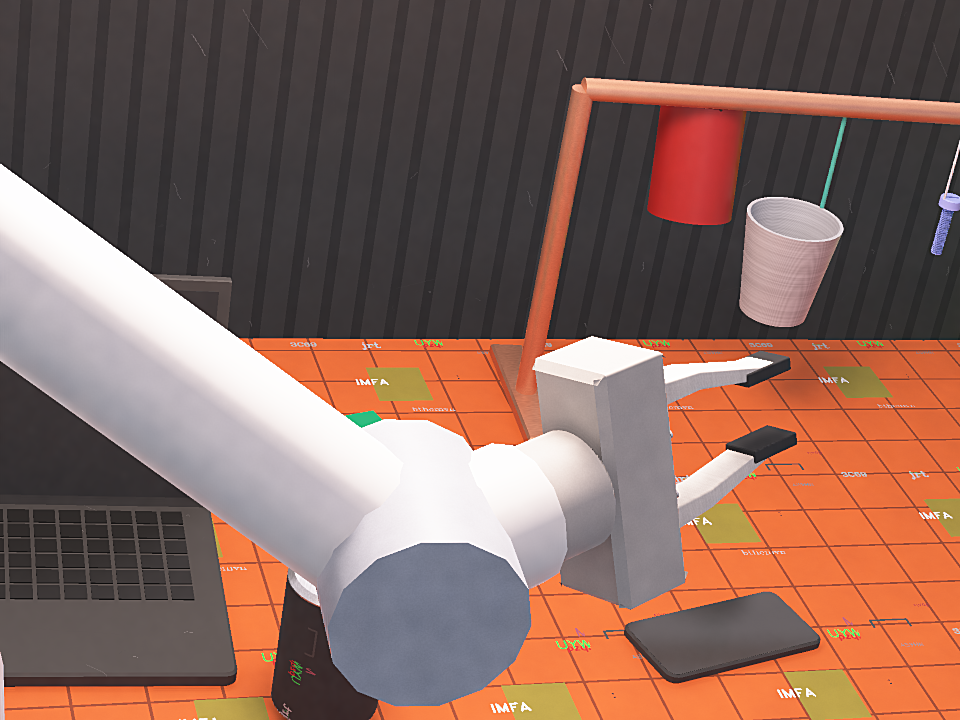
- What's the z-distance of the phone from the camera?
- 5.5 ft
- Before I do anything, I need to know how wide the mug seen at (696, 164) is.
- 0.2 ft
- Need the cup seen at (785, 258)'s length.
- 0.4 ft
- The cup seen at (785, 258): how wide?
- 0.2 ft
